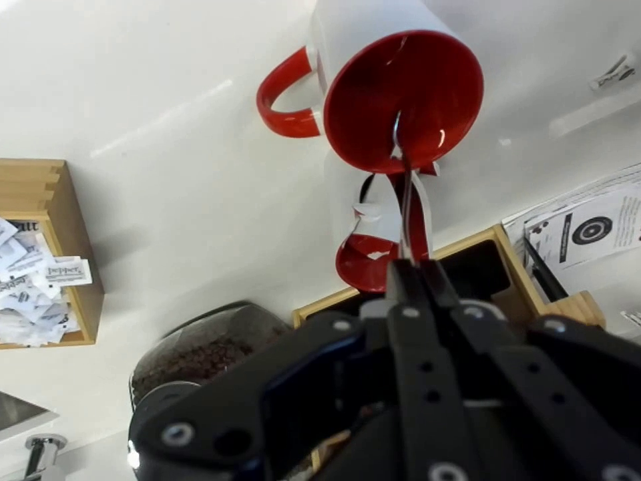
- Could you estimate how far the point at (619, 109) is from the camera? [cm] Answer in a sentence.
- It's 43.2 centimeters away.
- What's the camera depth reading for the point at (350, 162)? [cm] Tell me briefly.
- Estimated at 28.9 centimeters.
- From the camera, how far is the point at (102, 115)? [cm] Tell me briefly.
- Around 36.7 centimeters.
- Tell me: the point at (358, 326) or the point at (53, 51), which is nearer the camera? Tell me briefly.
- The point at (358, 326), by the look of it.
